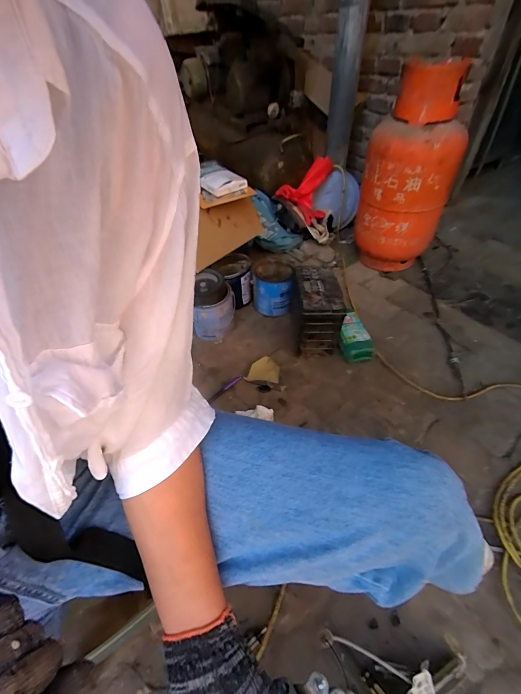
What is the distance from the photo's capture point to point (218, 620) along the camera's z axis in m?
0.285

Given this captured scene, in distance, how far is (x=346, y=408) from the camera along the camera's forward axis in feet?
3.097

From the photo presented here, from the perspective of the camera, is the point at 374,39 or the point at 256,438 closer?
the point at 256,438

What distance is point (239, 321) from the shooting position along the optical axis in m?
1.108

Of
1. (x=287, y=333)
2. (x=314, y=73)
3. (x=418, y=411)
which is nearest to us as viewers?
(x=418, y=411)

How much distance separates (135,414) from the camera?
262 millimetres

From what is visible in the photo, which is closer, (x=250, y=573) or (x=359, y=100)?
(x=250, y=573)

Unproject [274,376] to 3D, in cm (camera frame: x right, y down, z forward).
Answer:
(4.4, 9.4, 101.3)

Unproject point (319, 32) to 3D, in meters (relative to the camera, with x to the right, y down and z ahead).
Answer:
(0.287, -1.541, 1.566)

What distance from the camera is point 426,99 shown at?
3.287 ft

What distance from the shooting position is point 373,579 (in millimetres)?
334

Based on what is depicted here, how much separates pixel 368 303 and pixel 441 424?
611mm

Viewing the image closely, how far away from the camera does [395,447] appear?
1.048ft

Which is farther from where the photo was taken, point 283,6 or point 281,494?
point 283,6

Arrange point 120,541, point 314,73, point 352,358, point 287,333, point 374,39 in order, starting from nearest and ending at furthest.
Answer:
point 120,541 → point 352,358 → point 287,333 → point 374,39 → point 314,73

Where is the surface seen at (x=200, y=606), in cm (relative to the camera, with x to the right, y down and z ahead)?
(-5.3, 22.8, 28.2)

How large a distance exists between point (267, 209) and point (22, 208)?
1.436m

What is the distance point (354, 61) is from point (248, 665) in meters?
1.785

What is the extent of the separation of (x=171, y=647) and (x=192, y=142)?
0.408m

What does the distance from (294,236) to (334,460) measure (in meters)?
1.303

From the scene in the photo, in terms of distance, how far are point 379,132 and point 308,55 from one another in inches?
35.79

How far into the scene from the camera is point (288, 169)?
1.486 metres

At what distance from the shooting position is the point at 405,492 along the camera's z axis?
28.7 cm
